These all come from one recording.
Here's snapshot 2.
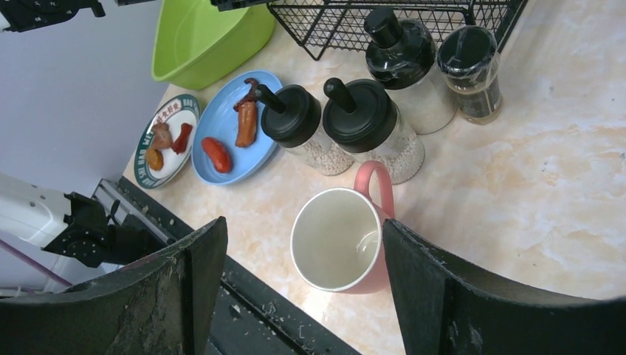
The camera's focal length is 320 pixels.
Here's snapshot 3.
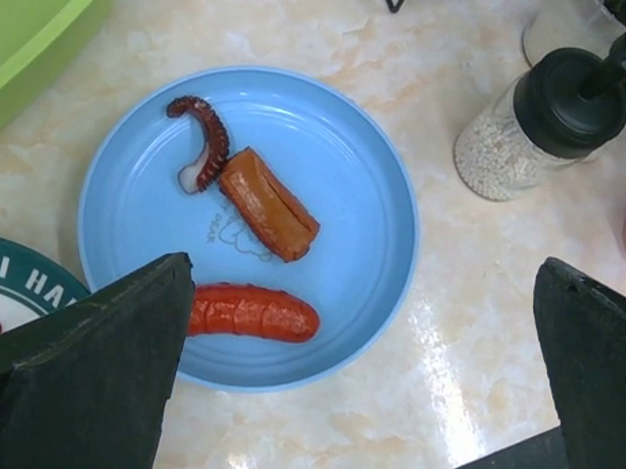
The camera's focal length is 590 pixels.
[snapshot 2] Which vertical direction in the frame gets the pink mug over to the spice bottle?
up
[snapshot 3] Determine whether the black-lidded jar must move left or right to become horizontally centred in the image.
left
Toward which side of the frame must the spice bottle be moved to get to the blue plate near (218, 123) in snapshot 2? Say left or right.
left
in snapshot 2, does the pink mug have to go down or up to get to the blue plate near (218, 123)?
up
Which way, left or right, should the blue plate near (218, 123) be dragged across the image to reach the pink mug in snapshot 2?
right
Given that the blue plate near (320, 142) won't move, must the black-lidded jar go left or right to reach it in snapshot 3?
left
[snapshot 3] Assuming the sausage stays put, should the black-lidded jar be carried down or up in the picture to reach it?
down
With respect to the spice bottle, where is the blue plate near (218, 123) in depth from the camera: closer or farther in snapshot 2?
farther
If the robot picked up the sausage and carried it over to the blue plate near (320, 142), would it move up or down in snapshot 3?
up
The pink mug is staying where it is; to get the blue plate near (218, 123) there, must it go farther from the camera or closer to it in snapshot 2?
closer
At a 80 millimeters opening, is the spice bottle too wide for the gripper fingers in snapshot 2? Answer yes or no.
no
